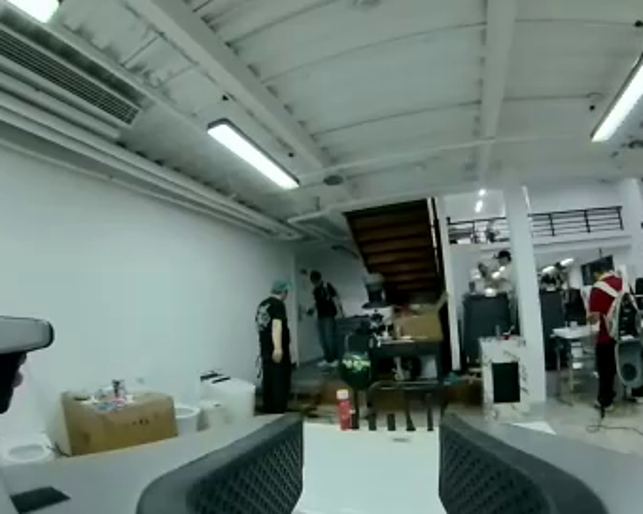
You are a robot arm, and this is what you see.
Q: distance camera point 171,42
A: About 61.4 in.
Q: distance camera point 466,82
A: About 73.7 in.
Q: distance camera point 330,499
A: About 31.2 in.
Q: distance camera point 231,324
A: About 146.8 in.
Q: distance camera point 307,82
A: About 79.5 in.
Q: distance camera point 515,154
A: About 109.7 in.
